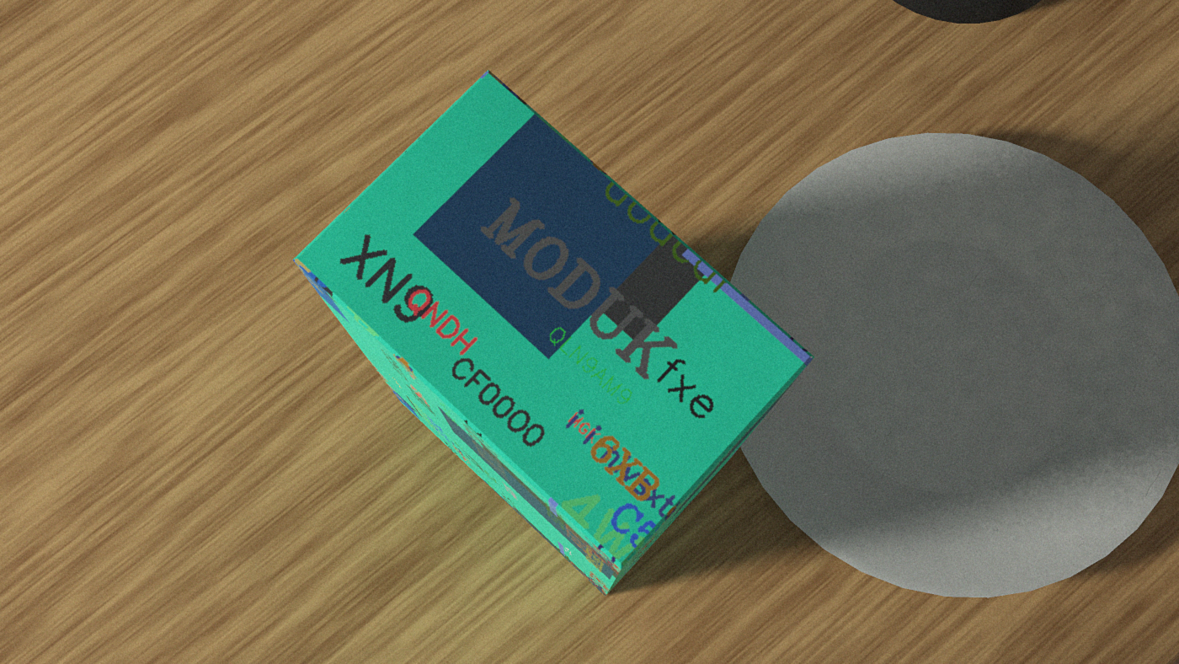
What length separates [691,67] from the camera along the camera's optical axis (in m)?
0.460

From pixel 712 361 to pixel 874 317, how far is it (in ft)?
0.612

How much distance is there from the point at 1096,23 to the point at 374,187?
0.310 m

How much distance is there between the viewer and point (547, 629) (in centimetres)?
41.5

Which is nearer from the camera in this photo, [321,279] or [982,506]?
[321,279]

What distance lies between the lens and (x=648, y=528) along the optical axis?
0.838 ft

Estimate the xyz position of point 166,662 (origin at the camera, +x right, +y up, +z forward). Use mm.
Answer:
(-135, -105, 412)

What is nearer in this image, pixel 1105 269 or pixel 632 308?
pixel 632 308

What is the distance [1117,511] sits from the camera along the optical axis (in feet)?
1.340

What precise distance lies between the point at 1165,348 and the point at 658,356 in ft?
0.770

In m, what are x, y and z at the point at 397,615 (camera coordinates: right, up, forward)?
(-0.062, -0.091, 0.416)

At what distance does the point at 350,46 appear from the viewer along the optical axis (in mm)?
461

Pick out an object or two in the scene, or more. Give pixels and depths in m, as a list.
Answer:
- box (550,329): 0.265 m

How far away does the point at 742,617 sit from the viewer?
1.365 ft

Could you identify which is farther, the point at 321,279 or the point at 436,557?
the point at 436,557

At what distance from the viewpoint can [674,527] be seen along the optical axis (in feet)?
1.387

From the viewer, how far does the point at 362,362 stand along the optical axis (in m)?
0.435
